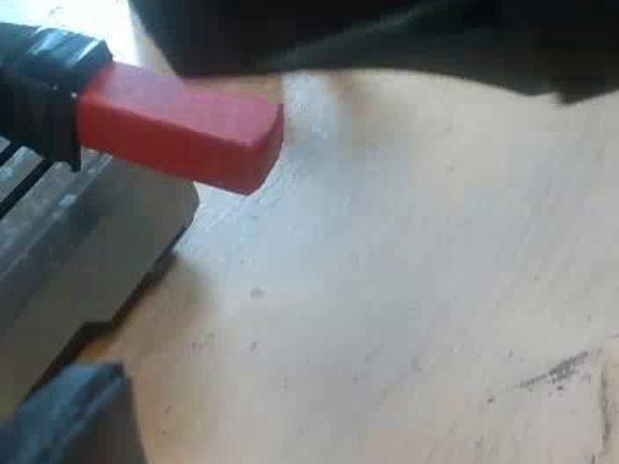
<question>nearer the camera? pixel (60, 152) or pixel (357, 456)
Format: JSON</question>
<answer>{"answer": "pixel (60, 152)"}</answer>
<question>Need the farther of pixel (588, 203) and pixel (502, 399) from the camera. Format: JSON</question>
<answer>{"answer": "pixel (588, 203)"}</answer>
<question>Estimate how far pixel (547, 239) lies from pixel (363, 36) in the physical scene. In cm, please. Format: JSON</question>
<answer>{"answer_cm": 29}</answer>
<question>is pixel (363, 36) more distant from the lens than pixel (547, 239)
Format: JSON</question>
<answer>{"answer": false}</answer>
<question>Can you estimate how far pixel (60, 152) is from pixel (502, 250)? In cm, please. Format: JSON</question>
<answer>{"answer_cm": 22}</answer>
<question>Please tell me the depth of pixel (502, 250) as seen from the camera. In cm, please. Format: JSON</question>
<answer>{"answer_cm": 44}</answer>
